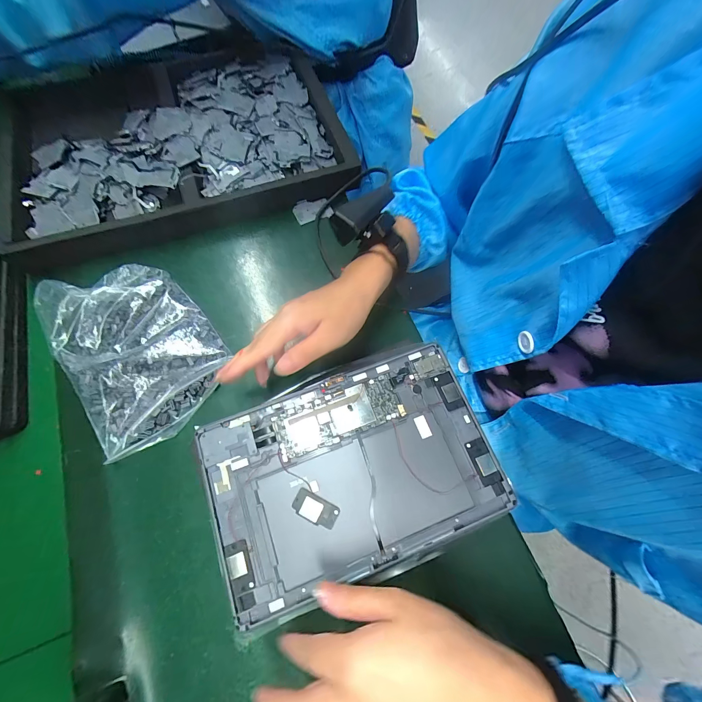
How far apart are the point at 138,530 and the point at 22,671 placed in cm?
13.1

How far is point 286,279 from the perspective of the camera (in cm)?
37.7

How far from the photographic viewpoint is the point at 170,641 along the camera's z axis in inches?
9.98

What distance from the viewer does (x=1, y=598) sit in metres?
0.278

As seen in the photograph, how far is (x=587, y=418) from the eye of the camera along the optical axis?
20.6cm

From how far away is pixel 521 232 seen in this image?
0.827 ft

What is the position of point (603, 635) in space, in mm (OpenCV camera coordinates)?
(691, 777, 825)

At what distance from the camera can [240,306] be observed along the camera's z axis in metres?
0.360

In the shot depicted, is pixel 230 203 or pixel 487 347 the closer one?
pixel 487 347

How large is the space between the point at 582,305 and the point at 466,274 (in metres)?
0.143

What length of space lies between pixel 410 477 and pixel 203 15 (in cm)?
74.6

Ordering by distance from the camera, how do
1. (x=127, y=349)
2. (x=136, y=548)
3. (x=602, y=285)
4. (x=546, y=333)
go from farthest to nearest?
1. (x=127, y=349)
2. (x=136, y=548)
3. (x=546, y=333)
4. (x=602, y=285)

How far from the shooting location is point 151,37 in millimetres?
412

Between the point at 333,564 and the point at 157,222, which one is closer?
the point at 333,564

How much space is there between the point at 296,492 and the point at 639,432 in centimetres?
25.2

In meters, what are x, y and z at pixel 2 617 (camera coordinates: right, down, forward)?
(-0.314, 0.239, 0.271)

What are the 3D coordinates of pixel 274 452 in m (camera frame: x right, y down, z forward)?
(-0.072, 0.095, 0.282)

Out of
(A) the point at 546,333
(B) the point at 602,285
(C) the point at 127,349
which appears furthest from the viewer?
(C) the point at 127,349

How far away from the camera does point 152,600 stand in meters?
0.260

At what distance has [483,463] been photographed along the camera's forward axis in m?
0.281

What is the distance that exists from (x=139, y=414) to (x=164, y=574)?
5.86 inches

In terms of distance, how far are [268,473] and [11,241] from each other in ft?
1.282

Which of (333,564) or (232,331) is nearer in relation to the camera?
(333,564)
